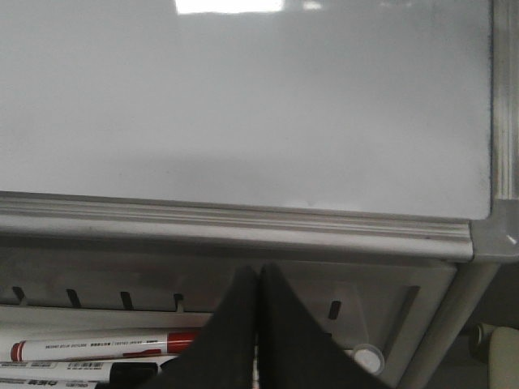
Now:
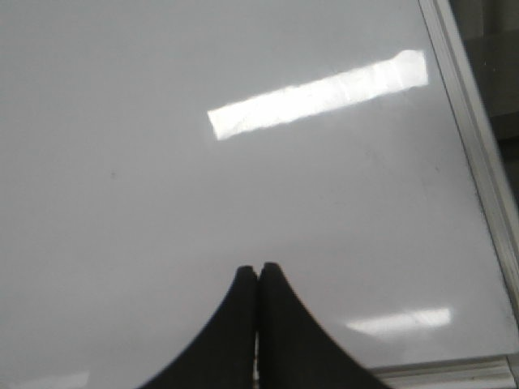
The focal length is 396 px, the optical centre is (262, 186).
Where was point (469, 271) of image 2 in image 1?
[455, 124]
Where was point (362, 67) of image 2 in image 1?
out of view
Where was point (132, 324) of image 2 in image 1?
[19, 110]
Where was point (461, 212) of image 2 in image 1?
[465, 54]
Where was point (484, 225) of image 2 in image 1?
[487, 75]
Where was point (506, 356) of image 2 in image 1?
[469, 221]
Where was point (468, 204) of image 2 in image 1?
[476, 47]
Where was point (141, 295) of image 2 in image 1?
[36, 75]
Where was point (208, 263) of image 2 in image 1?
[136, 54]
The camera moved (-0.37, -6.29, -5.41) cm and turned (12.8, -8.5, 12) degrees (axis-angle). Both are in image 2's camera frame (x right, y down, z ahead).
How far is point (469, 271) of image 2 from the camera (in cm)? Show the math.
Match in image 1: (455, 124)
Lens distortion: small
Corrected for the turn = (455, 124) rotated by (-12.8, 8.5, -12) degrees = (519, 163)
Parallax in y = 163 - 271 = -108 px
Pixels from centre = 163 - 186 = -23 px
Depth = (focal length × move down - pixels from centre × move ahead) / parallax = (396 × (-6.29) - (-23) × (-5.41)) / (-108) = (-2490.84 - 124.43) / (-108) = -2615.27 / (-108) = 24.2 cm
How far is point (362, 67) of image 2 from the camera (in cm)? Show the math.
Match in image 1: out of view, so can't triangulate
Depth ≈ 29.7 cm
